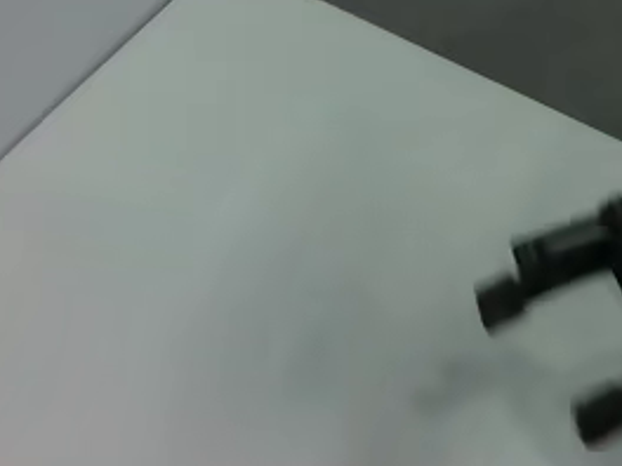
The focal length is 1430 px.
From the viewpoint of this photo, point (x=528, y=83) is 114.4 centimeters away.
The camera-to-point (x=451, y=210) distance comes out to 72.3 centimeters.
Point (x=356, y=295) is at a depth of 65.8 centimeters.
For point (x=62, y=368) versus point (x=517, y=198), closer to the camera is point (x=62, y=368).
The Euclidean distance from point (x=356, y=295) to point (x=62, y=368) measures 14.5 centimeters.
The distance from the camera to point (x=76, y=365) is 58.3 centimeters.
